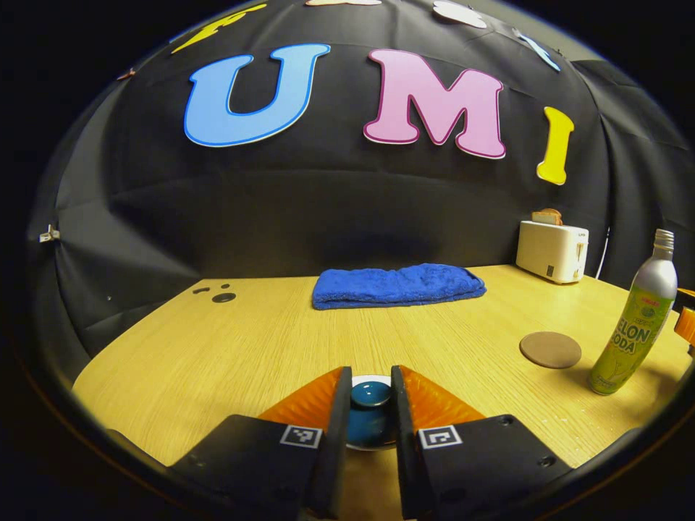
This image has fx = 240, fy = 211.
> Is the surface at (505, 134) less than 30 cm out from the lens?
No.
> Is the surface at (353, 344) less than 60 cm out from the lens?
Yes.
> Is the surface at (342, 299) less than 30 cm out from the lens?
No.
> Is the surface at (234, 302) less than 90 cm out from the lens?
Yes.
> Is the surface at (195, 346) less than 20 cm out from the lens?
No.
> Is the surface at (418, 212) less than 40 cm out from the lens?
No.
